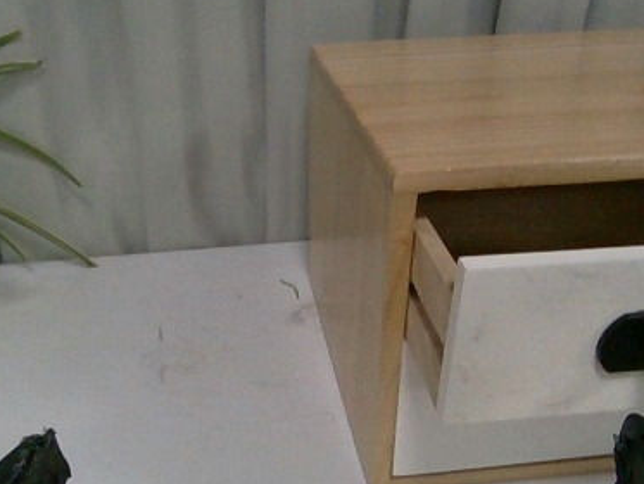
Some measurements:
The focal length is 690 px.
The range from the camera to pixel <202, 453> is 0.44 m.
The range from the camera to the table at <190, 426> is 0.46 m.
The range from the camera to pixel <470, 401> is 0.30 m.
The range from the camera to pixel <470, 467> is 0.41 m.
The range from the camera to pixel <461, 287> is 0.27 m.
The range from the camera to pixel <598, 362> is 0.29 m.
